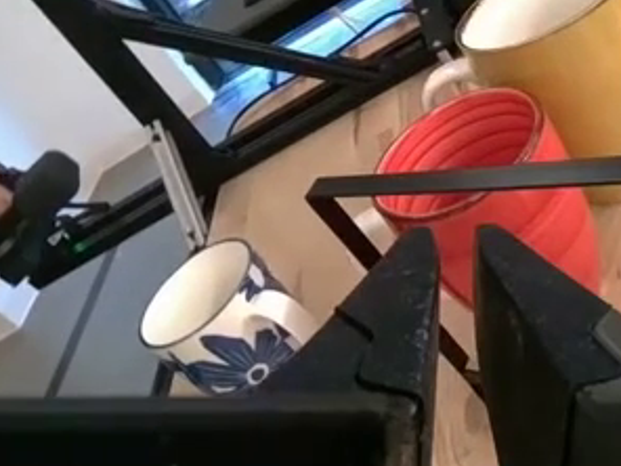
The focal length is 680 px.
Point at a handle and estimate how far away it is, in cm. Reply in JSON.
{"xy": [452, 74], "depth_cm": 36.9}
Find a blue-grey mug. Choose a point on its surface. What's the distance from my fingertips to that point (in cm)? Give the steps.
Where the fingertips would meet: pixel (459, 253), depth ≈ 10.9 cm
Blue-grey mug: pixel (227, 326), depth ≈ 38.7 cm
Forward = object depth - fingertip depth = 38.7 - 10.9 = 27.8 cm
Right of the fingertips ≈ -10.5 cm
Down from the fingertips ≈ 8.9 cm
Total distance = √(forward² + right² + down²) = √(27.8² + (-10.5)² + 8.9²) = 31.0 cm
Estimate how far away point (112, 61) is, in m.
0.72
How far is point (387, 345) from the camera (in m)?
0.07
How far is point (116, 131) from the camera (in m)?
3.47
